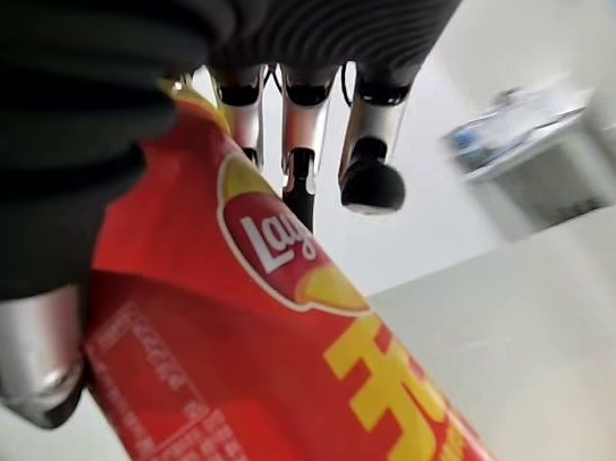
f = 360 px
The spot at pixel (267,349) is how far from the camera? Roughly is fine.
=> 72 mm
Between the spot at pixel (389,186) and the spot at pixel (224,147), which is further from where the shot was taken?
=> the spot at pixel (389,186)
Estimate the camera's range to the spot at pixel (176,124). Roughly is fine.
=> 87 mm
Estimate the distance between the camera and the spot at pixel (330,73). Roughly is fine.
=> 135 mm
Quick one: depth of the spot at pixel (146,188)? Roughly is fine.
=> 80 mm
